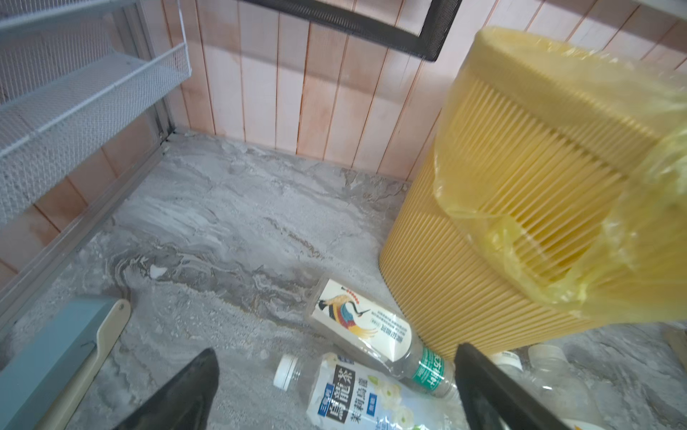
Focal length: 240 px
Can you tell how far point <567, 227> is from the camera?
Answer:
0.154 metres
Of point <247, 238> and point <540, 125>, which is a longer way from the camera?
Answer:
point <247, 238>
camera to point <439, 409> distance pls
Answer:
0.243 metres
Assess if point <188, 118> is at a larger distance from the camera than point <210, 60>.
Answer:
yes
